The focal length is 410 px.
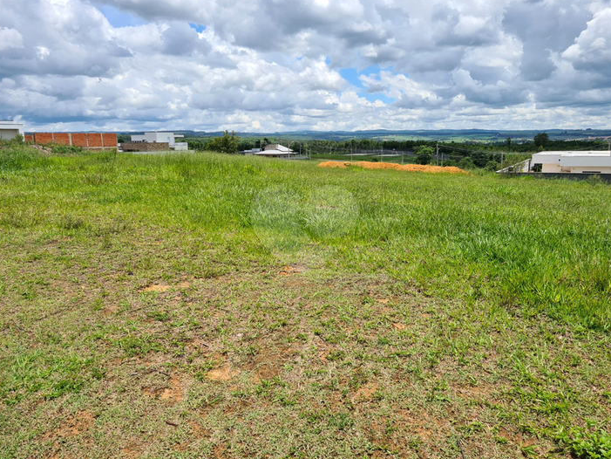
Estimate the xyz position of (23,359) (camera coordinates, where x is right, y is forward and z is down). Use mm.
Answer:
(-1872, 2692, 867)

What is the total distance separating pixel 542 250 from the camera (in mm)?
4431

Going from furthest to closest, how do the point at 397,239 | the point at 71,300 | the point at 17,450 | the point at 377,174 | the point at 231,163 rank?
the point at 377,174, the point at 231,163, the point at 397,239, the point at 71,300, the point at 17,450

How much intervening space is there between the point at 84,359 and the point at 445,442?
2293 millimetres

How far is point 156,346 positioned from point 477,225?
4532 millimetres

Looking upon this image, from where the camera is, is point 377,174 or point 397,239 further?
point 377,174

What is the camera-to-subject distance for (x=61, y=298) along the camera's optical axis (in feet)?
11.7

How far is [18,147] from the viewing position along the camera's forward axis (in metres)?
16.8

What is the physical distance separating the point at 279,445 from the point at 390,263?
2626 mm

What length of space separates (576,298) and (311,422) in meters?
2.56

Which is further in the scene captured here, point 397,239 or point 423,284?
point 397,239

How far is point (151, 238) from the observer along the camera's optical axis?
5.31 m

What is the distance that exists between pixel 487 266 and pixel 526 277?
446mm

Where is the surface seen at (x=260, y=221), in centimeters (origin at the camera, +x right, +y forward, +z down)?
(-67, 602, -12)

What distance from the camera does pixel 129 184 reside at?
9.16 metres

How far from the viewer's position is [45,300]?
351 cm

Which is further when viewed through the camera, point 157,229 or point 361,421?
point 157,229

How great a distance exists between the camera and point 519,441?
6.76 ft

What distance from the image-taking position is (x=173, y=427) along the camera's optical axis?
2.17 m

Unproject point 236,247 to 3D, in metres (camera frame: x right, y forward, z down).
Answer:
(-0.84, 4.97, 0.22)

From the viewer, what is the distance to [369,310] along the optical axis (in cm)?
337

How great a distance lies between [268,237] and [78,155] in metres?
12.2

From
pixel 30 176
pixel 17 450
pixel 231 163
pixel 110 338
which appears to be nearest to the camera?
pixel 17 450
